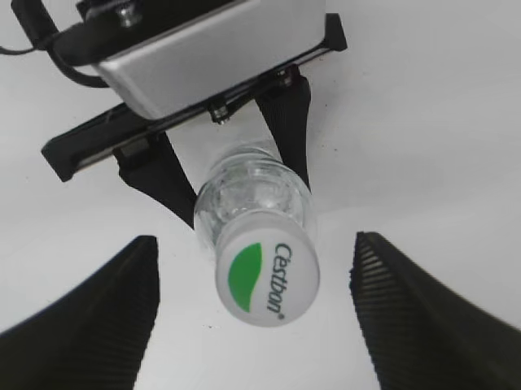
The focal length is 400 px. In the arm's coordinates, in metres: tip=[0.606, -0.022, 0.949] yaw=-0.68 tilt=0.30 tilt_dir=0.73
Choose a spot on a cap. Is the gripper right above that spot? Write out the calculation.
Cap: at (268, 284)
Where the gripper would land: (258, 263)
Error right in the image ≈ 0.002 m
Error up in the image ≈ -0.005 m
Image right, in the arm's axes = (cos(yaw), sin(yaw)) = (cos(-0.68), sin(-0.68)) = (0.778, -0.629)
Image up, in the arm's axes = (-sin(yaw), cos(yaw)) = (0.629, 0.778)
Move = error right × image right + error up × image up = 0.002 × (0.778, -0.629) + (-0.005) × (0.629, 0.778) = (-0.002, -0.005) m
Goal = tip + move = (0.606, -0.022) + (-0.002, -0.005) = (0.604, -0.027) m
Length of the move = √((-0.002)² + (-0.005)²) = 0.005 m
Lined up (within 0.02 m)? 0.005 < 0.02, so yes
